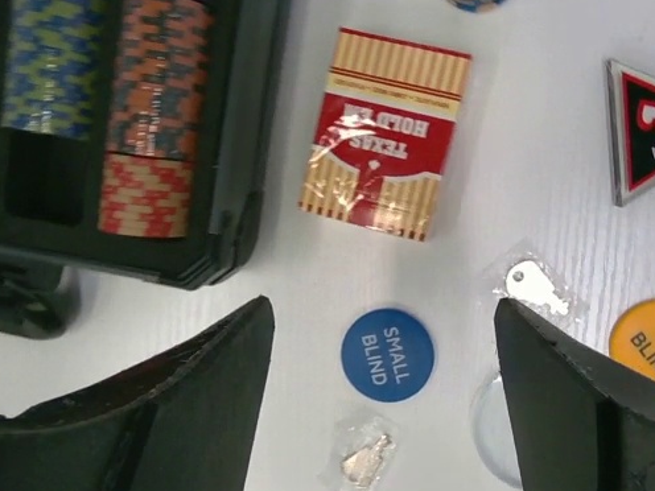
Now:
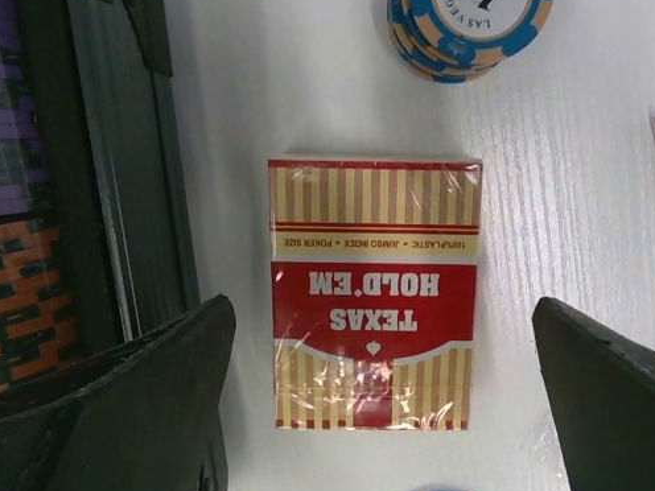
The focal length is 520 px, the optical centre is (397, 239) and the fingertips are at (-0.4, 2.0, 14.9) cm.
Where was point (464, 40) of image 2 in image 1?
out of view
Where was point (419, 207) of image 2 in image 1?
[424, 75]
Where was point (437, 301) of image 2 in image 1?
[423, 141]
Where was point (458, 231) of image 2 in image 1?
[447, 96]
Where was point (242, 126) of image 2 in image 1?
[331, 14]
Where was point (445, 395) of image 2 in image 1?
[414, 211]
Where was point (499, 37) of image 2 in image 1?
out of view
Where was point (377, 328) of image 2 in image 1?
[380, 151]
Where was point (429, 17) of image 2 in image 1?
out of view
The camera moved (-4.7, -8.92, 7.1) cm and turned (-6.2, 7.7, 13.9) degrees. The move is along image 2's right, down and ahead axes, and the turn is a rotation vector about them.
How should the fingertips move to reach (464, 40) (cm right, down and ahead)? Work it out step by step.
Match in image 1: out of view, so can't triangulate
Depth ~ 14.1 cm
Right of the camera = (x - centre x) * depth / focal length = (464 - 397) * 14.1 / 520 = 1.8 cm
Down from the camera = (y - centre y) * depth / focal length = (40 - 239) * 14.1 / 520 = -5.4 cm
Offset = (right, down, depth) - fingertips = (1.8, -5.4, 14.1) - (-0.4, 2.0, 14.9) = (2.2, -7.4, -0.8) cm
If I closed now, would that point be between the fingertips? no
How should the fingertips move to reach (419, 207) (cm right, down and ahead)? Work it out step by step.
Match in image 1: (424, 75)
Lens distortion: small
Without the rotation = (424, 75) rotated by (6.2, -7.7, -13.9) degrees = (305, 17)
Shift in y = 17 - 207 = -190 px
Pixels from centre = 17 - 239 = -222 px
Depth = (focal length * move down - pixels from centre * move ahead) / shift = (520 * (-8.92) - (-222) * 7.1) / (-190) = (-4638.4 - (-1576.2)) / (-190) = -3062.2 / (-190) = 16.1 cm
Right of the camera = (x - centre x) * depth / focal length = (419 - 397) * 16.1 / 520 = 0.7 cm
Down from the camera = (y - centre y) * depth / focal length = (207 - 239) * 16.1 / 520 = -1.0 cm
Offset = (right, down, depth) - fingertips = (0.7, -1.0, 16.1) - (-0.4, 2.0, 14.9) = (1.1, -3.0, 1.2) cm
If I closed now, would that point be between the fingertips? no
